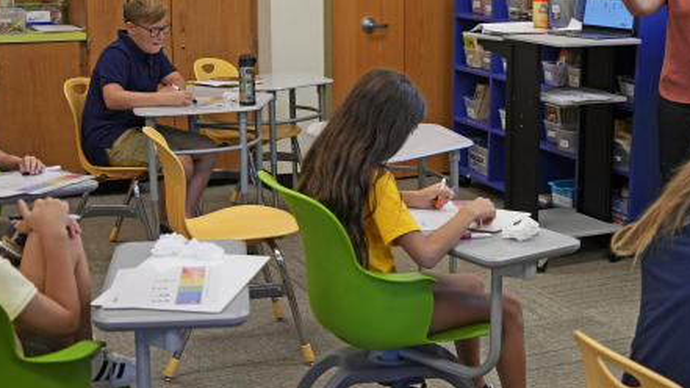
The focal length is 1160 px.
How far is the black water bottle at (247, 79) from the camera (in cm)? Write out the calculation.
Edge pixels: (246, 53), (247, 105)
Actual span ≈ 24.1 cm
Span in the image = √((247 − 246)² + (105 − 53)²) = 52 px
Depth = focal length × actual span / span in the image = 1160 × 24.1 / 52 = 537.6 cm
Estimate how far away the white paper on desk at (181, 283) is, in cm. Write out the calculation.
Edge pixels: (93, 302), (267, 259)
Actual span ≈ 40.6 cm
Span in the image = √((267 − 93)² + (302 − 259)²) = 179 px
Depth = focal length × actual span / span in the image = 1160 × 40.6 / 179 = 263.1 cm
